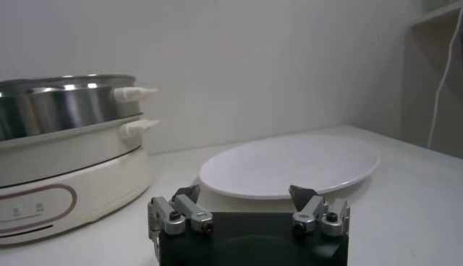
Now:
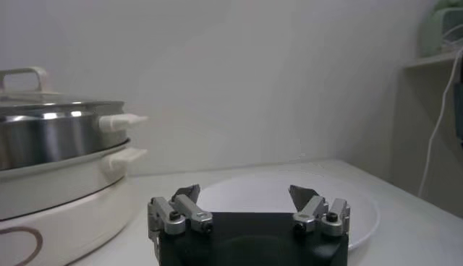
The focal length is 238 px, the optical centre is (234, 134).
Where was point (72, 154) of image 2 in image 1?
[92, 121]
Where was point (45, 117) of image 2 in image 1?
[66, 88]
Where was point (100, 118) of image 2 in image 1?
[115, 89]
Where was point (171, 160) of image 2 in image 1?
[183, 137]
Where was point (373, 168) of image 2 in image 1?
[382, 130]
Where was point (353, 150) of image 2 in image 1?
[360, 114]
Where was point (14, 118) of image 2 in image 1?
[40, 90]
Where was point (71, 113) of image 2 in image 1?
[88, 85]
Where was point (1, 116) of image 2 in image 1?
[29, 88]
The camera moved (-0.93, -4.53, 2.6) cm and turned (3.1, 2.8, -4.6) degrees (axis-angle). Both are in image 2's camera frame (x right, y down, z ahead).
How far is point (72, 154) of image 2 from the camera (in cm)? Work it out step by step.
Same point in image 1: (92, 121)
Lens distortion: small
Corrected for the turn = (92, 121) rotated by (-3.1, -2.8, 4.6) degrees = (77, 122)
Parallax in y = 122 - 154 = -32 px
Pixels from centre = 122 - 134 = -12 px
Depth = (focal length * move down - pixels from centre * move ahead) / parallax = (238 * (-4.53) - (-12) * 2.6) / (-32) = (-1078.14 - (-31.2)) / (-32) = -1046.94 / (-32) = 32.7 cm
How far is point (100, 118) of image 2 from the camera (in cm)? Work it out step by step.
Same point in image 1: (115, 89)
Lens distortion: small
Corrected for the turn = (115, 89) rotated by (-3.1, -2.8, 4.6) degrees = (105, 91)
Parallax in y = 91 - 118 = -27 px
Pixels from centre = 91 - 134 = -43 px
Depth = (focal length * move down - pixels from centre * move ahead) / parallax = (238 * (-4.53) - (-43) * 2.6) / (-27) = (-1078.14 - (-111.8)) / (-27) = -966.34 / (-27) = 35.8 cm
